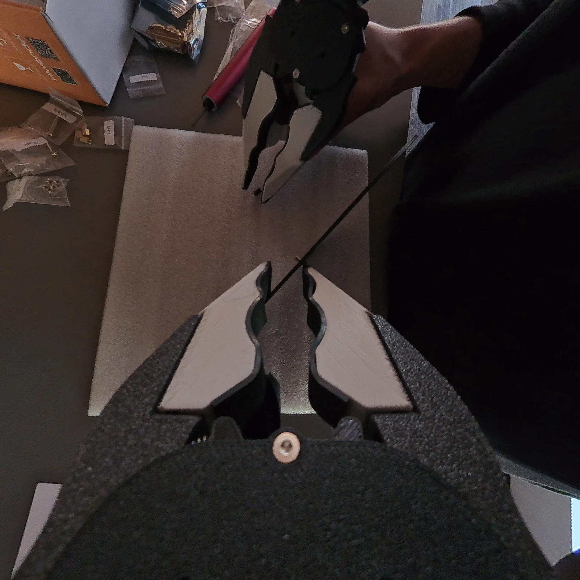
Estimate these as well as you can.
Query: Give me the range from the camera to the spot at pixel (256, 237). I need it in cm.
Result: 27.6
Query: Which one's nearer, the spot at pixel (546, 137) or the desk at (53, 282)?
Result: spot at pixel (546, 137)
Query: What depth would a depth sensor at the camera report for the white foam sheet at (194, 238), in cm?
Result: 26.9
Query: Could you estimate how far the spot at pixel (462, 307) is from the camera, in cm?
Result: 18.1
